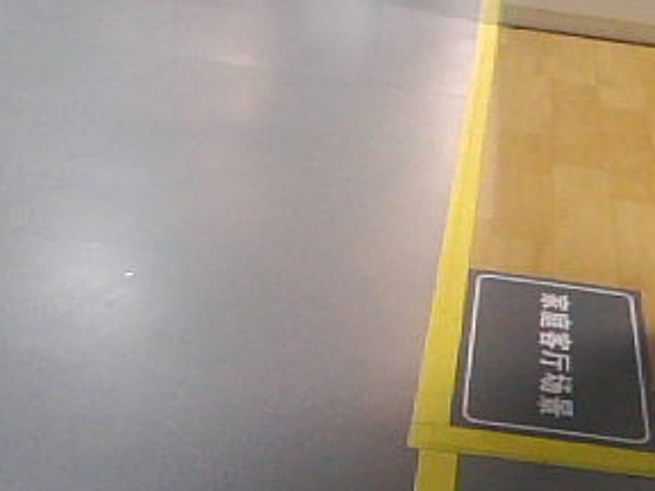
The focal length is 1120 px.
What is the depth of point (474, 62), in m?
2.871
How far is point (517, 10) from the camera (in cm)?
323.5
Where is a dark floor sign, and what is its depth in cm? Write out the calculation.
Location: (556, 362)
Edge pixels: (465, 347), (650, 370)
Size in the image = sqrt((650 - 465)^2 + (370 - 347)^2) = 186 px
Actual size ≈ 29.6 cm
Depth = focal length * actual size / size in the image = 1120 * 29.6 / 186 = 178.2 cm
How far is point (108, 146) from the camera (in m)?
2.241
